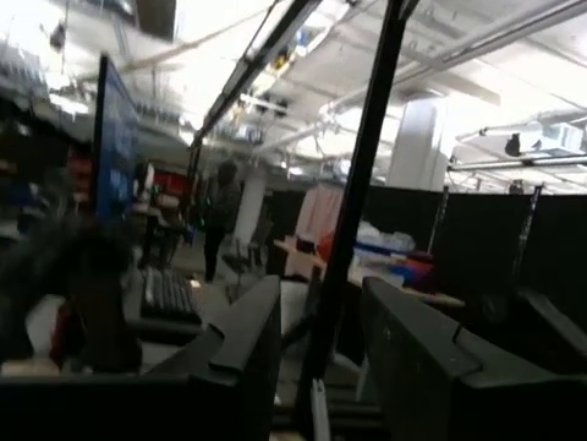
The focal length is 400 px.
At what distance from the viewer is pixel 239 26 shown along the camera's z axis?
384.1 centimetres

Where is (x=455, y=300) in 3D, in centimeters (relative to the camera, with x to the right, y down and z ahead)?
(100.2, 49.7, 245.8)

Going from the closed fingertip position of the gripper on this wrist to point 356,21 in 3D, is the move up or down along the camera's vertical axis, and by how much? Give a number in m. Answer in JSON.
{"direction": "up", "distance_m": 1.771}

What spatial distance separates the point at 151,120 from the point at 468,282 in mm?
4322

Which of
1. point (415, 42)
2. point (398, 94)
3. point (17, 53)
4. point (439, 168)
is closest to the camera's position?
point (415, 42)

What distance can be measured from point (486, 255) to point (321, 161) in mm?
3103

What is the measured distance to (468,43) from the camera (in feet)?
10.826

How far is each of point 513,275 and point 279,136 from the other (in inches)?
145.58

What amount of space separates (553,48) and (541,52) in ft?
0.291

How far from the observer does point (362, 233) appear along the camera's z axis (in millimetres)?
2888

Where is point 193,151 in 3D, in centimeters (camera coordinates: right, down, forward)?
(-135.6, -93.7, 536.9)

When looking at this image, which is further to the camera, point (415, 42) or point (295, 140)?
point (295, 140)

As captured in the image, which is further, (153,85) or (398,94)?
(153,85)

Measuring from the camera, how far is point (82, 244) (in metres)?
0.390

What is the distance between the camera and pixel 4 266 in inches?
12.35

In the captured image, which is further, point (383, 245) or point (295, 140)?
point (295, 140)

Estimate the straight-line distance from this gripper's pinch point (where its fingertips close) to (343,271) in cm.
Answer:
64.6

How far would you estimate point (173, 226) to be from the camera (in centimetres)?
473.4

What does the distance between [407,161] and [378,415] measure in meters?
3.506

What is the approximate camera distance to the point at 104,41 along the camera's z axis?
14.769 feet

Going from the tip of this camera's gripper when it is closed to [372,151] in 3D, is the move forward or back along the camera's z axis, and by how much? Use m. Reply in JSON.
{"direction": "forward", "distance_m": 0.634}

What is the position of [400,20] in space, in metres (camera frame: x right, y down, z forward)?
(0.196, -0.367, 0.729)

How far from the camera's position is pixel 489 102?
4242 mm

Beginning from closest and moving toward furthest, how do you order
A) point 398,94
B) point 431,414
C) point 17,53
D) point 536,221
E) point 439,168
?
point 431,414 → point 536,221 → point 439,168 → point 398,94 → point 17,53

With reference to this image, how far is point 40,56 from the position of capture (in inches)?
186.92

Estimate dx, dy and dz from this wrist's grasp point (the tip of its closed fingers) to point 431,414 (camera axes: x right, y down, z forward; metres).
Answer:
(0.015, 0.013, -0.043)

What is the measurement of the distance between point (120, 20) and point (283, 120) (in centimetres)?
225.4
